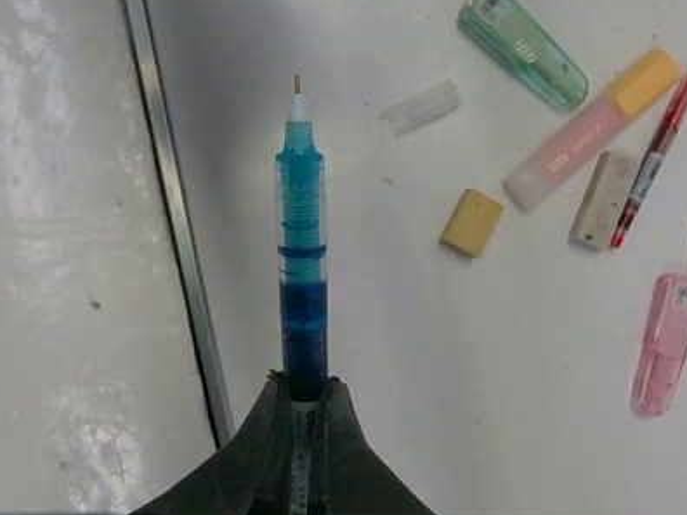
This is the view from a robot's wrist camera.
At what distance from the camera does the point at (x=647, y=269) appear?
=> It's about 40.4 centimeters away.
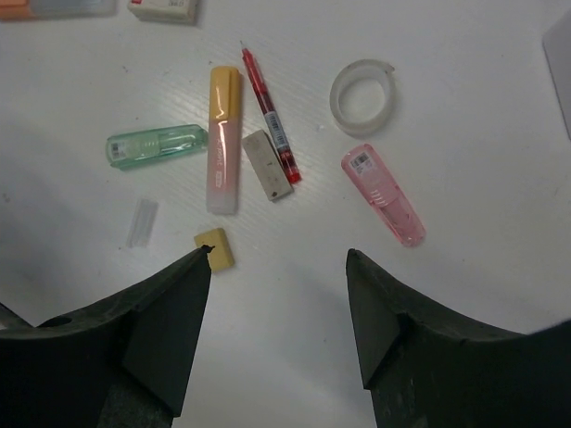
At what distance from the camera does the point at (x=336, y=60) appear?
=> It's about 28.6 centimeters away.
